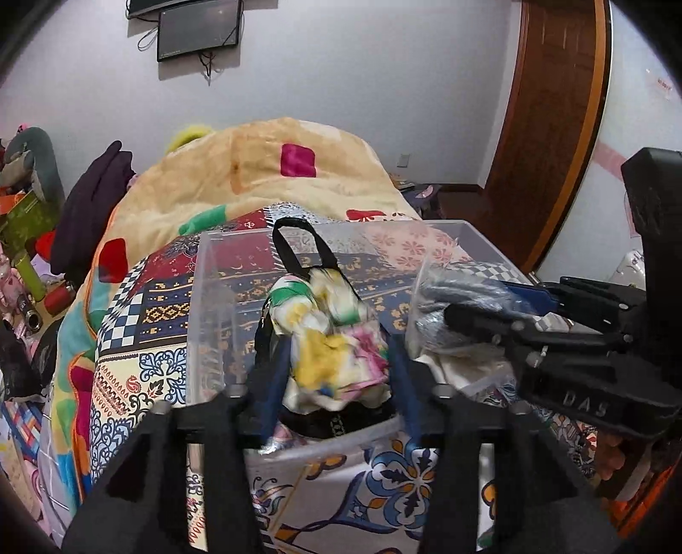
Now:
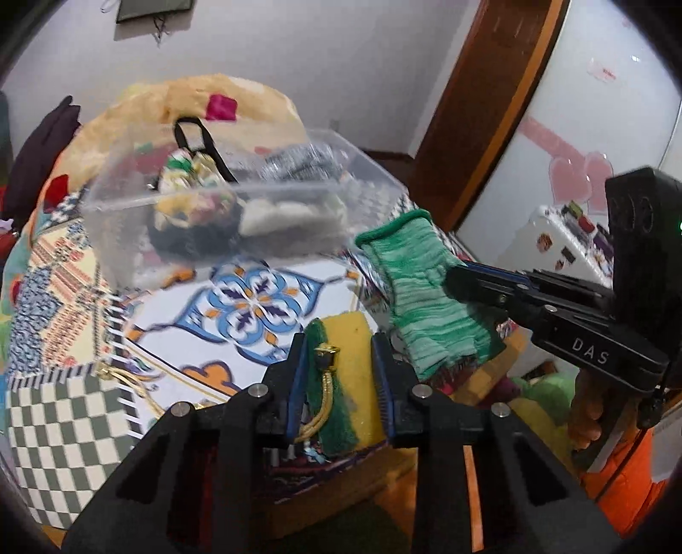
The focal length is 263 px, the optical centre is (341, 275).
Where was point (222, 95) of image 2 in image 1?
[296, 145]
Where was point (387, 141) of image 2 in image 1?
[457, 172]
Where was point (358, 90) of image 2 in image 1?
[424, 121]
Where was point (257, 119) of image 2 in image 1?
[340, 173]
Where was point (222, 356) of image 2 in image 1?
[392, 542]
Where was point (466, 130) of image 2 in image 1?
[534, 155]
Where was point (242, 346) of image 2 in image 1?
[411, 530]
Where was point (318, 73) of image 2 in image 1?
[383, 106]
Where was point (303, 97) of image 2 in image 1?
[371, 133]
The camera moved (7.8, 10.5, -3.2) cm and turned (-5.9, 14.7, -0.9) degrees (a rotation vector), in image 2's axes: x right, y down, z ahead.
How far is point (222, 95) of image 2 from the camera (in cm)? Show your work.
Match in image 1: (296, 145)
Lens distortion: too large to triangulate
Estimated depth ≈ 51.7 cm
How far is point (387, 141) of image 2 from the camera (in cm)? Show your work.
Match in image 1: (457, 172)
Lens distortion: too large to triangulate
Estimated depth ≈ 196.6 cm
